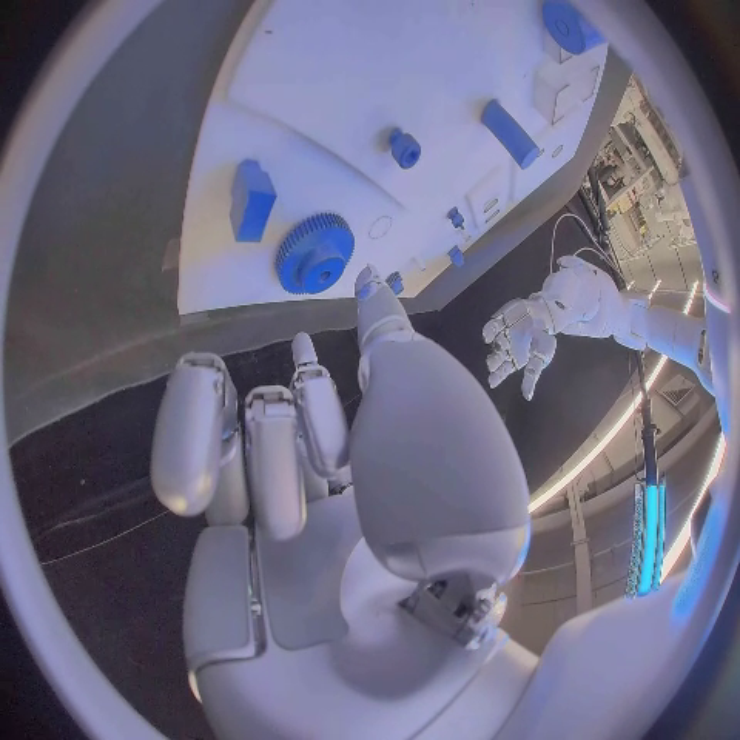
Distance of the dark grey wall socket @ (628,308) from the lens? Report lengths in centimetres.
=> Not visible
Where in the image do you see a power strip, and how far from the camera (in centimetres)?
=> Power strip not found
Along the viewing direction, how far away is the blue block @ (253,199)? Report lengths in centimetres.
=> Approximately 6.3 centimeters
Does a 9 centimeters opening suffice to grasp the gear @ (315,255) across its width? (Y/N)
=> Y
